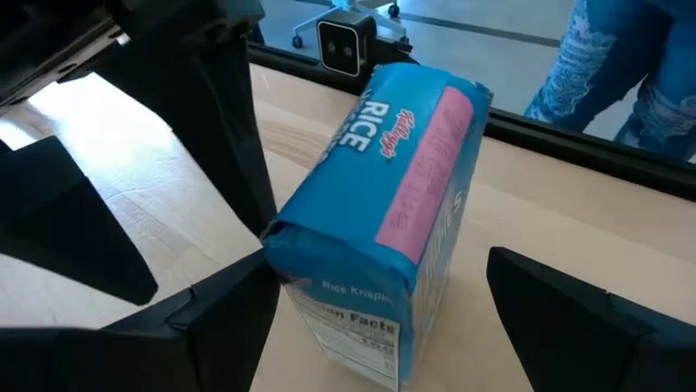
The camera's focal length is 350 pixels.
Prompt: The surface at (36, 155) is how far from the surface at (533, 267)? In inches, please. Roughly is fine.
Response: 7

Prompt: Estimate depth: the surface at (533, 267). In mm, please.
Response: 89

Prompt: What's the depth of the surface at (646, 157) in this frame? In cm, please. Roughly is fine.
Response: 23

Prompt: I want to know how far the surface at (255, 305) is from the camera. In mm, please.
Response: 85

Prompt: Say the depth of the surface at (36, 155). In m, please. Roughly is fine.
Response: 0.13

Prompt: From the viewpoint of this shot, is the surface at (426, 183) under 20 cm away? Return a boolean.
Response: True

